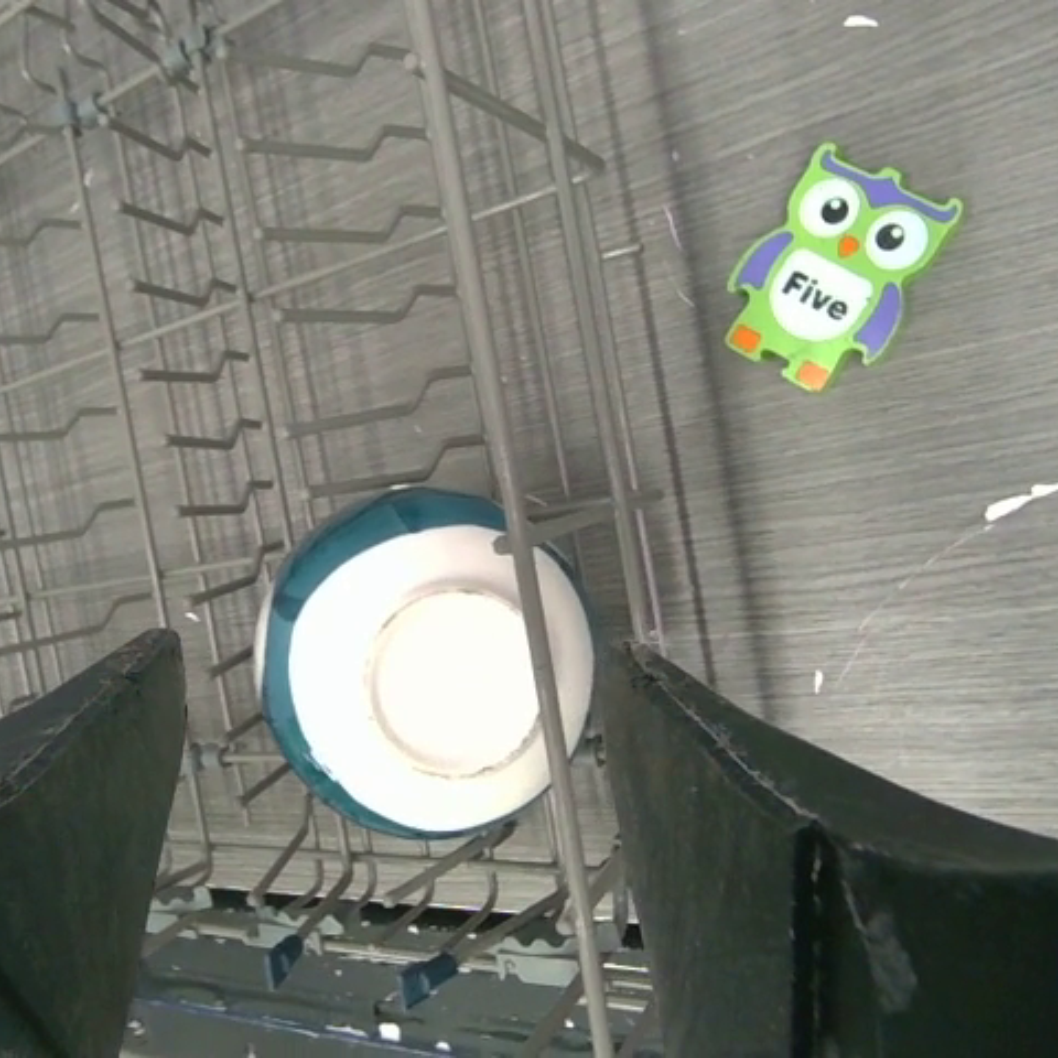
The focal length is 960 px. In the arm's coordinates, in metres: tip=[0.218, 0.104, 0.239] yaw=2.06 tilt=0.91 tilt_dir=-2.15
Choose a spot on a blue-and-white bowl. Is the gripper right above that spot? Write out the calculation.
Blue-and-white bowl: at (391, 660)
Spot straight below the gripper: (736, 532)
Gap right in the picture: about -0.062 m
Gap up in the picture: about -0.028 m
Picture right, in the arm's axes = (cos(yaw), sin(yaw)) = (cos(2.06), sin(2.06)) = (-0.470, 0.883)
Picture up, in the arm's axes = (-sin(yaw), cos(yaw)) = (-0.883, -0.470)
Move = gap right * picture right + gap up * picture up = -0.062 * (-0.470, 0.883) + (-0.028) * (-0.883, -0.470) = (0.054, -0.042) m
Target = tip + move = (0.218, 0.104) + (0.054, -0.042) = (0.272, 0.062) m
Distance to move = sqrt(0.054^2 + (-0.042)^2) = 0.068 m
Lined up (within 0.02 m)? 0.068 >= 0.02, so no
